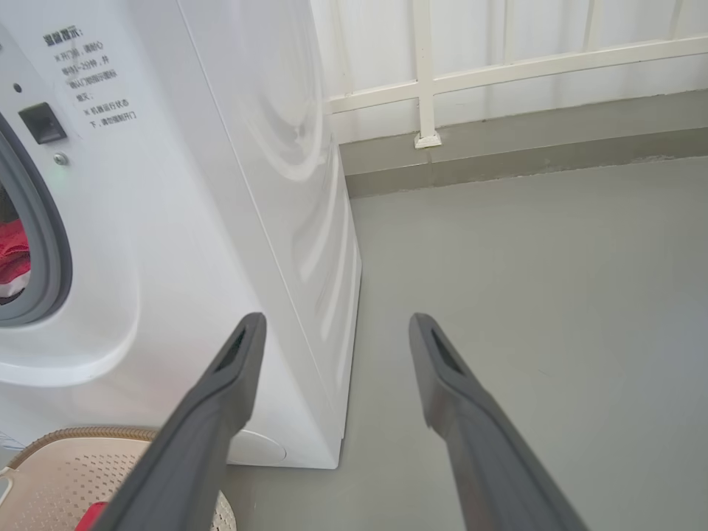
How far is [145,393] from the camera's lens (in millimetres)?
366

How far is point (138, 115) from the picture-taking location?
0.192 metres

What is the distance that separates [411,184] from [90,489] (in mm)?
1004

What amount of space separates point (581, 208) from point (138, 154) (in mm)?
954

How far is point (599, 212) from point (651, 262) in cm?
19.4

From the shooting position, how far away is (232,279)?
0.843 feet

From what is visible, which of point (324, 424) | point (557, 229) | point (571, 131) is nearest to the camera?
point (324, 424)

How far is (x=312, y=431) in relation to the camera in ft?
1.287

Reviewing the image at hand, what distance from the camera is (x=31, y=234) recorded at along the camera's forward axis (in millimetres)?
268

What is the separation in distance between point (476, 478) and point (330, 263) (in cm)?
45.7

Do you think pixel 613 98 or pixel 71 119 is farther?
pixel 613 98

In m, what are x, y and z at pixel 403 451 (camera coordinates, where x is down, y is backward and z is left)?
(0.259, -0.487, -0.069)

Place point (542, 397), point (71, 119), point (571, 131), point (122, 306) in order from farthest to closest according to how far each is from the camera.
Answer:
point (571, 131) → point (542, 397) → point (122, 306) → point (71, 119)

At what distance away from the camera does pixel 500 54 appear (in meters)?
1.065

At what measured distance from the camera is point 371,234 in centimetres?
96.5

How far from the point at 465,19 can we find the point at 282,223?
98.7cm

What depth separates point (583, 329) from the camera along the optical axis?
60.8 cm

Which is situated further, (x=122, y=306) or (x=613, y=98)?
(x=613, y=98)

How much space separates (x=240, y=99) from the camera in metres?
0.274

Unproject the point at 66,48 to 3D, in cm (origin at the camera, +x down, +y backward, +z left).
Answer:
(-11.0, -17.4, 14.4)

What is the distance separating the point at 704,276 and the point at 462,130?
2.486 ft

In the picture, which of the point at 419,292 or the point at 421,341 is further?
the point at 419,292

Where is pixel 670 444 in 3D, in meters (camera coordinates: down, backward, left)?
(0.220, -0.441, -0.390)
